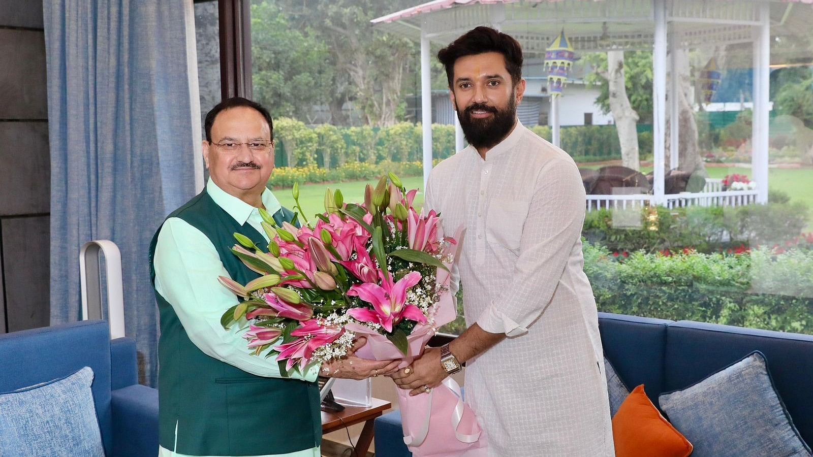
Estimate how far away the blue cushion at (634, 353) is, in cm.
286.5
